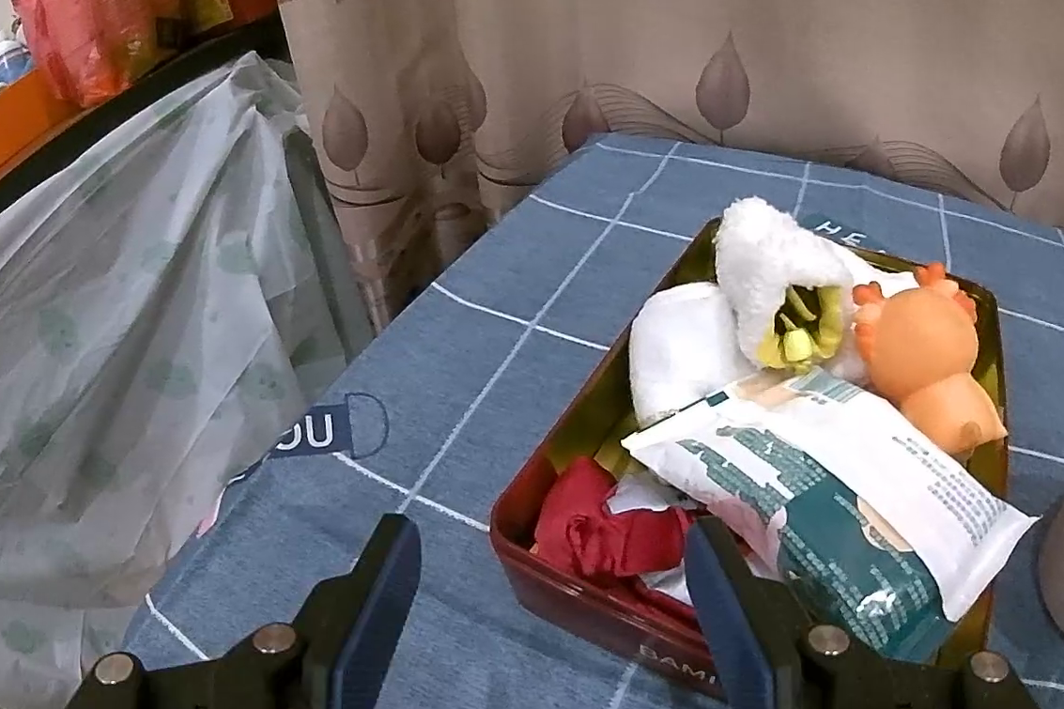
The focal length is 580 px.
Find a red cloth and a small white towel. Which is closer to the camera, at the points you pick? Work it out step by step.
Red cloth: at (599, 546), depth ≈ 17.9 cm
Small white towel: at (683, 351), depth ≈ 23.2 cm
Comparison: 17.9 < 23.2
Closer: red cloth
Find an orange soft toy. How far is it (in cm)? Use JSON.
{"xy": [917, 338], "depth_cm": 19.1}
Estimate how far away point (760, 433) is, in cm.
19.2
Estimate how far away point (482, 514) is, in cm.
25.4
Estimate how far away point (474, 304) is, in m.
0.35
